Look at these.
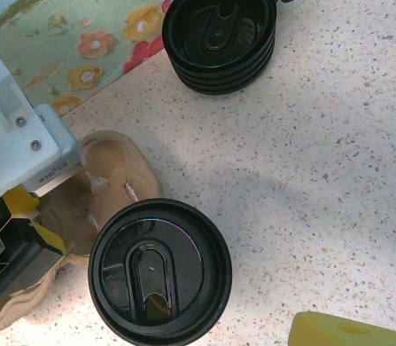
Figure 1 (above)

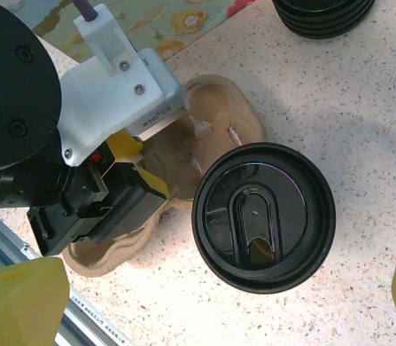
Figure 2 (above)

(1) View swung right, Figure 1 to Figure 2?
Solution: no
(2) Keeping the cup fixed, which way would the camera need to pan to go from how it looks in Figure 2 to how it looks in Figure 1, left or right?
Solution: right
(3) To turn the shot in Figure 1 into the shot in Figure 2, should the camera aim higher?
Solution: no
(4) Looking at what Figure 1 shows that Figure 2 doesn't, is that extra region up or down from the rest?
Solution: up
